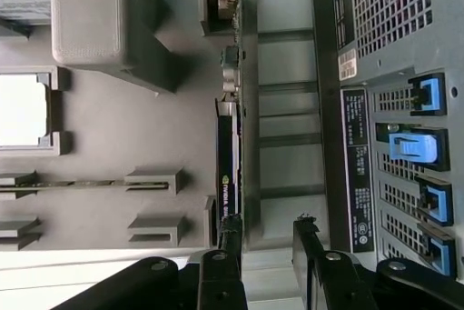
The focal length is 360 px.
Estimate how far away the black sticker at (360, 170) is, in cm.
26.2
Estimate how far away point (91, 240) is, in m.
0.27
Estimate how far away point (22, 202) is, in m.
0.27
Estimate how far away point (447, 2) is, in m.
0.12
